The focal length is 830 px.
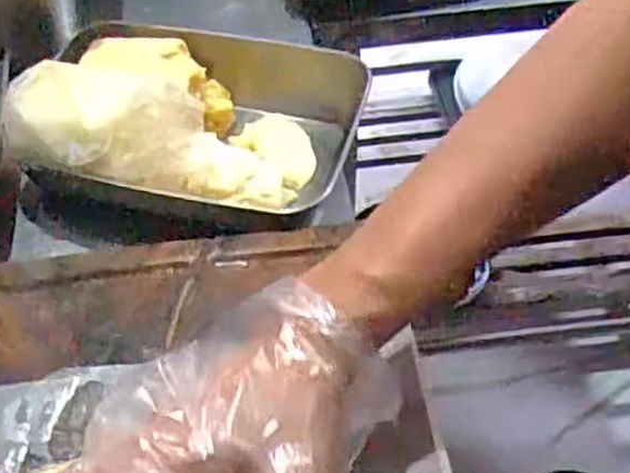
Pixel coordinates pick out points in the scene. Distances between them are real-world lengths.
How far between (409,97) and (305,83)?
0.922m

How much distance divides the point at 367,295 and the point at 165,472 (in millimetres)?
106

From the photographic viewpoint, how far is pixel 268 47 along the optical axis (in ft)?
1.914

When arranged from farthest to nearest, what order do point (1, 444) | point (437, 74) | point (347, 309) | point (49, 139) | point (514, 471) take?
point (437, 74)
point (514, 471)
point (49, 139)
point (1, 444)
point (347, 309)

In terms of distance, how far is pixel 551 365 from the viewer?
4.572 ft

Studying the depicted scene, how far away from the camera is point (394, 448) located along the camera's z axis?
15.27 inches

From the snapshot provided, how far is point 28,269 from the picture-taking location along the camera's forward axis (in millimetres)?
475

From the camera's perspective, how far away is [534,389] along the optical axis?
1371mm

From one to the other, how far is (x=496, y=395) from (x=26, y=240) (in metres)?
0.986

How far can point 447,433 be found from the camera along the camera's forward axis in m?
1.307

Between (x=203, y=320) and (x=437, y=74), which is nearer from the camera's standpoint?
(x=203, y=320)

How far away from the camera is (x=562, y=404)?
1.355 metres

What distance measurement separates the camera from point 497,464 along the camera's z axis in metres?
1.274

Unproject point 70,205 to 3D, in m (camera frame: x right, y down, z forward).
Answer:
(-0.165, -0.021, 0.546)

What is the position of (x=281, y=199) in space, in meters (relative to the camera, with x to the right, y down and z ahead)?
(-0.022, -0.024, 0.531)

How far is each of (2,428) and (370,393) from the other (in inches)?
7.33

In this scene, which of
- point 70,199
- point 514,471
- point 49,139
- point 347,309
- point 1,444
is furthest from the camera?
point 514,471

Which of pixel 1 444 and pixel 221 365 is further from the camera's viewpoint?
pixel 1 444

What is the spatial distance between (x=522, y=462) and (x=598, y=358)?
0.232m

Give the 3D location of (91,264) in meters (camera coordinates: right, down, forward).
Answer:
(-0.132, 0.017, 0.479)

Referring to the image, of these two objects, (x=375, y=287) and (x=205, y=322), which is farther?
(x=205, y=322)

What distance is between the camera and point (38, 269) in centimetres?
47.5

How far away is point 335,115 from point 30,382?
285mm
